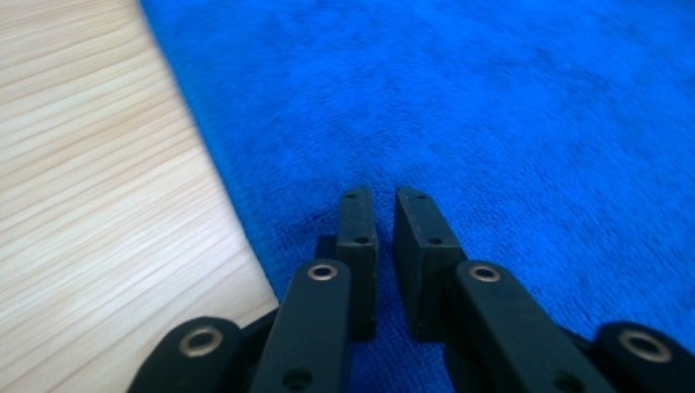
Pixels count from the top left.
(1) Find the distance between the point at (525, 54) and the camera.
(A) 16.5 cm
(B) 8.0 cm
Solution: A
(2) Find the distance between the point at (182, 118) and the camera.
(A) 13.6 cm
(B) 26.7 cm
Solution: A
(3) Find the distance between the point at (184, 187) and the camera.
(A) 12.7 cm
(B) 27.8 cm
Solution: A
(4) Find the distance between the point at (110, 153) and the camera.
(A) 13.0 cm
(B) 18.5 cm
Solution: A
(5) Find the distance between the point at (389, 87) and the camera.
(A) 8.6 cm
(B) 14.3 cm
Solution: B
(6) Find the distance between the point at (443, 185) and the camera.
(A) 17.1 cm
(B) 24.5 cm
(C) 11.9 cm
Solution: C
